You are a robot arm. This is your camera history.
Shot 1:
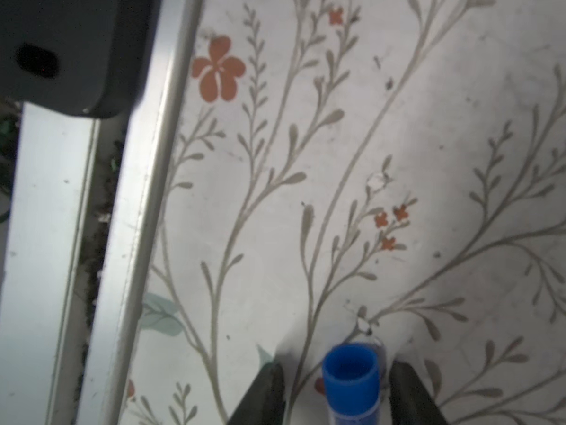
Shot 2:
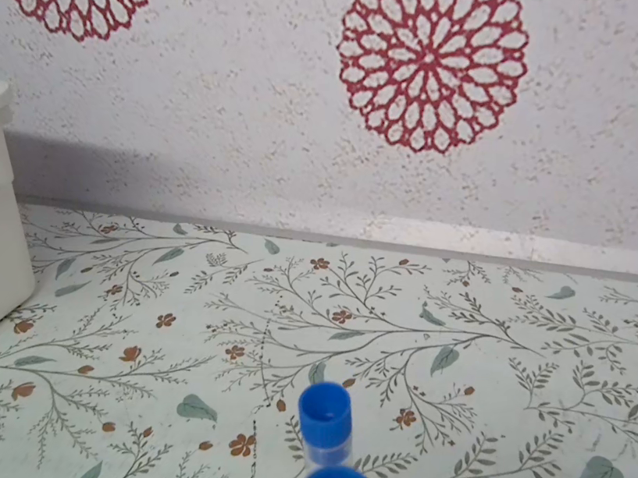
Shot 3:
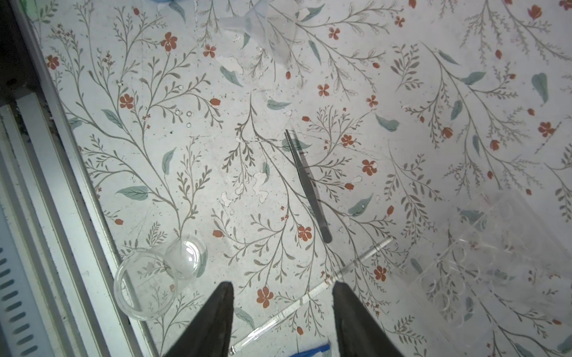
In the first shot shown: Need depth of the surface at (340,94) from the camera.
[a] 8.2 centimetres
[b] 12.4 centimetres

a

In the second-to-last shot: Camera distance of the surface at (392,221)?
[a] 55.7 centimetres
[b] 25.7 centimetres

a

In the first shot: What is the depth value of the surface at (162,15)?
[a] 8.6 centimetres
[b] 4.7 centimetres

a

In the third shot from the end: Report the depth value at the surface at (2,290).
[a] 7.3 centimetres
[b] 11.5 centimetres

b

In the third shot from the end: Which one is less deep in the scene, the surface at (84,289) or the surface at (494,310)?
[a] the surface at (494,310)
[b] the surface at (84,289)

a

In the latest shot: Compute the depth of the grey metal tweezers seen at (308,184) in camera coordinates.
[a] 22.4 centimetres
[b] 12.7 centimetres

a

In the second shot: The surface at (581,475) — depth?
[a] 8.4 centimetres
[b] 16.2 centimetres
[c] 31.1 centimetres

c

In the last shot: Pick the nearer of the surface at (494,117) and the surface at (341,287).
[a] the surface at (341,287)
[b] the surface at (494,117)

a

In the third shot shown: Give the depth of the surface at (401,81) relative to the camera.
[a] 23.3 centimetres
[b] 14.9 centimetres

a

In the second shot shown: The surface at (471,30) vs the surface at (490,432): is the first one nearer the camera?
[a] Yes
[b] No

b

